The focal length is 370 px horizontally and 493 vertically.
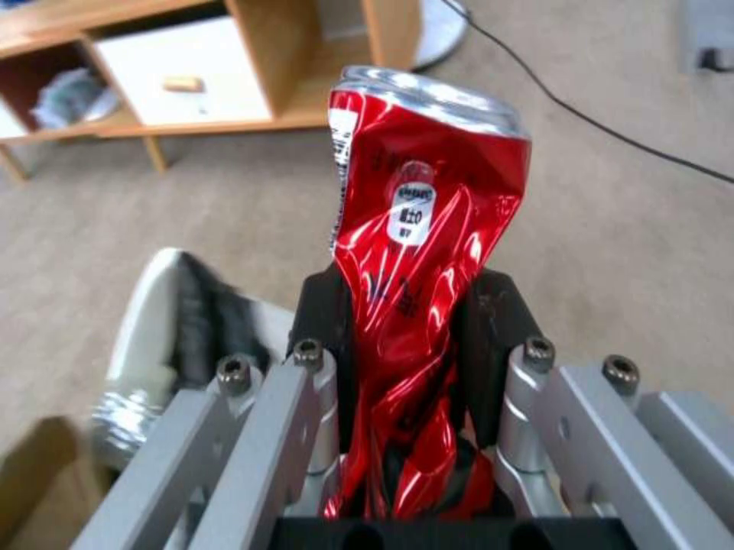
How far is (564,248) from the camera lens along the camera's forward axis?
70.2cm

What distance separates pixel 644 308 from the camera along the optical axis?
607 mm

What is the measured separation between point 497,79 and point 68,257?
52.49 inches

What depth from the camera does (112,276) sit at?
102.7 centimetres

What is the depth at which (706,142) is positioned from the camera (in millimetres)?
736

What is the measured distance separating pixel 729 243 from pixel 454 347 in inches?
30.79

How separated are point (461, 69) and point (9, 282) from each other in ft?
4.81

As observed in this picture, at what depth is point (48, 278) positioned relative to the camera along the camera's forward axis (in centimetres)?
110.3

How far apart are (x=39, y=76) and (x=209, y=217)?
0.79 metres

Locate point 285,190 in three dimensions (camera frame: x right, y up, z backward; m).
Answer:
(-0.225, 0.173, -1.022)

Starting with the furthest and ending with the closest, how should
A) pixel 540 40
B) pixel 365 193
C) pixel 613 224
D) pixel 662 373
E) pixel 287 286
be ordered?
1. pixel 540 40
2. pixel 287 286
3. pixel 613 224
4. pixel 662 373
5. pixel 365 193

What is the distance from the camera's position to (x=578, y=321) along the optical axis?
0.62 meters

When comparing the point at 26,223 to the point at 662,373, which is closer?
the point at 662,373

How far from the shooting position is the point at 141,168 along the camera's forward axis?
1.31m

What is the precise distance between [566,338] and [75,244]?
1375 mm

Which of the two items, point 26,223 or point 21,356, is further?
point 26,223

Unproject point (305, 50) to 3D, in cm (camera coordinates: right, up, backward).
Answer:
(-16.5, 44.4, -98.2)

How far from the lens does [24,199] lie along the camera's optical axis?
4.628 feet

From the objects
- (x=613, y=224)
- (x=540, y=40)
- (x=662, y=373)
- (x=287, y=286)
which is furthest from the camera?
(x=540, y=40)

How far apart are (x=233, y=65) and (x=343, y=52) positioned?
0.29 metres

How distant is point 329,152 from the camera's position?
41.33 inches

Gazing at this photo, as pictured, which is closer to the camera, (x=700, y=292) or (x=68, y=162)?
(x=700, y=292)

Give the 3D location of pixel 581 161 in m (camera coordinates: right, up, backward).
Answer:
(0.460, 0.183, -0.798)
